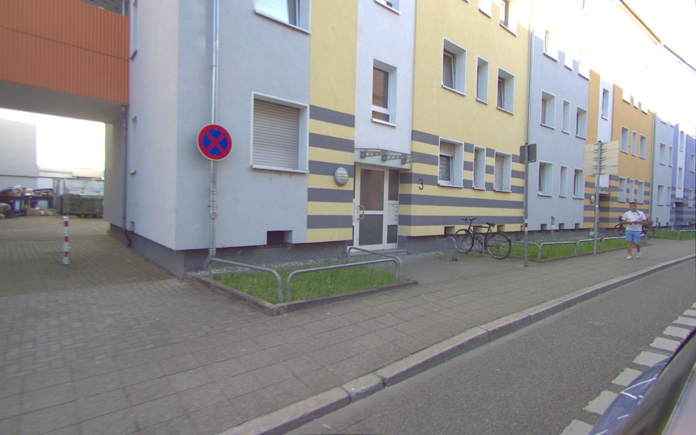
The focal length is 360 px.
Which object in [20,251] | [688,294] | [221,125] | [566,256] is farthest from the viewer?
[566,256]

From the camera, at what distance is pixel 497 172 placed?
13.1m

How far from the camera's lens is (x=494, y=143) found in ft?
40.4

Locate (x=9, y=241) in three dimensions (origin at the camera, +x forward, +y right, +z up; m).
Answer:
(10.40, -9.65, -0.77)

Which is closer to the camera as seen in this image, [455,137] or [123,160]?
[123,160]

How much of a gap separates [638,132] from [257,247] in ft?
81.7

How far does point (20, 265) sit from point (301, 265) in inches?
210

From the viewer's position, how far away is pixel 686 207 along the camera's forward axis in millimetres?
27757

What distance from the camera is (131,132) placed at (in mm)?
9135

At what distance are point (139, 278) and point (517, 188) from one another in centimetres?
1254

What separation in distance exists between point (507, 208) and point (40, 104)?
1470 cm

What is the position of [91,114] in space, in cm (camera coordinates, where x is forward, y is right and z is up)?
(1069, -746, 283)

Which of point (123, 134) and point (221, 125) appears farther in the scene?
point (123, 134)

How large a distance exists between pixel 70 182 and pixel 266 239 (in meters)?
26.1

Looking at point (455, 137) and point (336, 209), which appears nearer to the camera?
point (336, 209)

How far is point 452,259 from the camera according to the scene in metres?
9.02

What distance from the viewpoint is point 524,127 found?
44.6 ft

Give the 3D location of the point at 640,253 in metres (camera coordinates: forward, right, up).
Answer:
(11.18, 9.24, -1.19)

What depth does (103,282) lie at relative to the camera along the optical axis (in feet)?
18.7

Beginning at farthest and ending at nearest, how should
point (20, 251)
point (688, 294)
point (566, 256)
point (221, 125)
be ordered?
point (566, 256) > point (20, 251) > point (688, 294) > point (221, 125)

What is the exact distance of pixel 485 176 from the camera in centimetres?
1209

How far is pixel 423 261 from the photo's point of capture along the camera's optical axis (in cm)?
857

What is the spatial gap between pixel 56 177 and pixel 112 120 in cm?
1883
